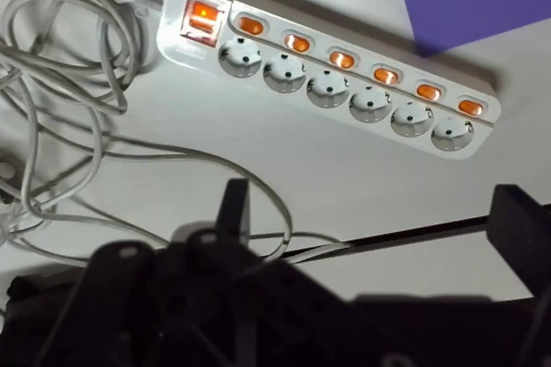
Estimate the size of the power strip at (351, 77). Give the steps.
Physical size ≈ 31.3 cm
Opposite edges: (162, 9), (492, 129)
Size in the image = √((492 − 162)² + (129 − 9)²) = 351 px
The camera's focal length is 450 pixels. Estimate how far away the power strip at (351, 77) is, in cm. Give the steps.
Distance = focal length × physical size ÷ size in the image = 450 × 31.3 ÷ 351 = 40.1 cm
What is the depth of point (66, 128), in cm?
52.0
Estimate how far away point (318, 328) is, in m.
0.078
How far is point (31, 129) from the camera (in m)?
0.486
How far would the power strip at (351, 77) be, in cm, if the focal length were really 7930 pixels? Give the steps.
Distance = focal length × physical size ÷ size in the image = 7930 × 31.3 ÷ 351 = 707.1 cm
